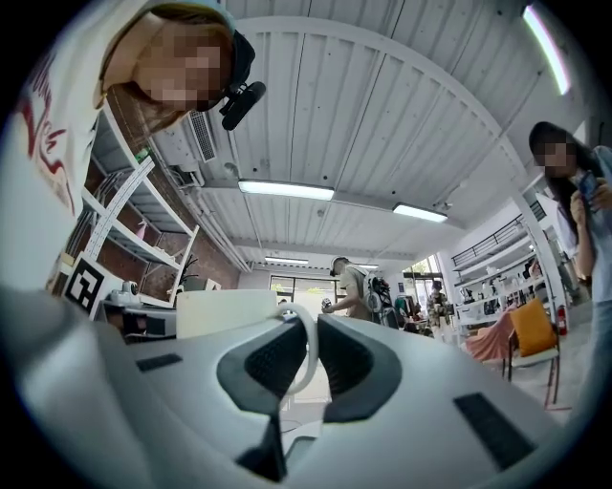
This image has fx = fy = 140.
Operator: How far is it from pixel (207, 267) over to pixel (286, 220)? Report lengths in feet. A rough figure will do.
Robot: 7
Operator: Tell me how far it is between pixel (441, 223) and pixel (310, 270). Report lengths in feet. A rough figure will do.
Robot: 14
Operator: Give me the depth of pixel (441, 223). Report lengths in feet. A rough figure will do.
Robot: 9
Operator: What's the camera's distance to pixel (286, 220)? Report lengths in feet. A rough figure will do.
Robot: 10
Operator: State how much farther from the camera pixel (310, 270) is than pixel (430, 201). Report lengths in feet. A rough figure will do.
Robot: 11
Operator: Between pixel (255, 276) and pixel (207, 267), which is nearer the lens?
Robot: pixel (207, 267)
